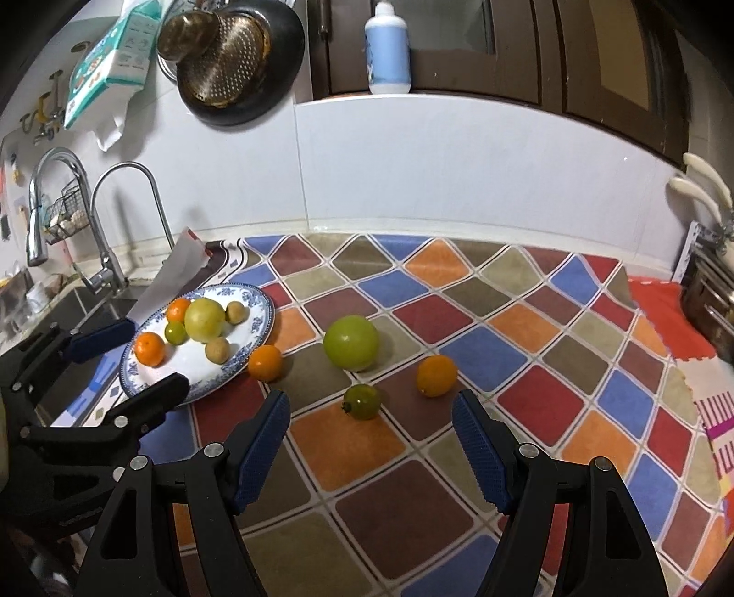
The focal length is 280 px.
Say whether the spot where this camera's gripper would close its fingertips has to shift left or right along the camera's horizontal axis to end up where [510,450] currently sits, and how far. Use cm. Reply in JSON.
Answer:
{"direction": "right", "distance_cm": 4.2}

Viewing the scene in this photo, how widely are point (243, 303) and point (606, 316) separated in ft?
1.62

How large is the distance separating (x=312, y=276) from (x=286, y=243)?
0.08 metres

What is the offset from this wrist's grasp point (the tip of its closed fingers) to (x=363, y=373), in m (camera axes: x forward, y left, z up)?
(0.124, 0.008, -0.016)

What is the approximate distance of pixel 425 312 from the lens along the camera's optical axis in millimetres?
320

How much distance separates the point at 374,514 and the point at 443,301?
0.822 ft

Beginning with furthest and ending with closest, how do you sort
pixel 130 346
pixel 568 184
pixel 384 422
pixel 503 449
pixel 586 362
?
pixel 568 184 > pixel 130 346 > pixel 586 362 > pixel 384 422 > pixel 503 449

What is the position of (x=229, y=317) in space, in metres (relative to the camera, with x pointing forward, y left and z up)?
(0.303, 0.166, -0.002)

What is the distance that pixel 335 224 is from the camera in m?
0.42

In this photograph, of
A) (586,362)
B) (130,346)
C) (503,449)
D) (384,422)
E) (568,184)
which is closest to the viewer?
(503,449)

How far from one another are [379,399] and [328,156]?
335mm

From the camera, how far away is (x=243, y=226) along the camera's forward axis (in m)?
0.45

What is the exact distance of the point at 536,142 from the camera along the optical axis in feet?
0.95

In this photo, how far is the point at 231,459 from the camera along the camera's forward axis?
0.227 feet

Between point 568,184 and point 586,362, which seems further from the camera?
point 568,184

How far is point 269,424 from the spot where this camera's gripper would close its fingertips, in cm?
5.3

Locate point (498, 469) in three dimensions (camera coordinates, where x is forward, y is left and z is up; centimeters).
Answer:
(6.7, -3.7, -4.4)

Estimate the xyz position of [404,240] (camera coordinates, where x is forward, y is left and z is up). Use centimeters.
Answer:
(39.0, -4.8, 10.7)

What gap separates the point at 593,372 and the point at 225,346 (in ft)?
1.26

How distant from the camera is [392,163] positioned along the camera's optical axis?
354 millimetres

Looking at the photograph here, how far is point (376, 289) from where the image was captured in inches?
14.25

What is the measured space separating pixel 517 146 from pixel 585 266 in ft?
0.68

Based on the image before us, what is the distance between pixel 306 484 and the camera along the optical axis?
171 millimetres

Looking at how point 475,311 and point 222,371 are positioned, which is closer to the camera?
point 222,371

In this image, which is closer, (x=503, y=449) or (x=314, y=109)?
(x=503, y=449)

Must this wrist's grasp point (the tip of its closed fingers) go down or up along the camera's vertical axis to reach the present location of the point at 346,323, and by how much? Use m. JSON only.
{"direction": "up", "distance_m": 0.030}

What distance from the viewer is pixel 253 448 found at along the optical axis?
76mm
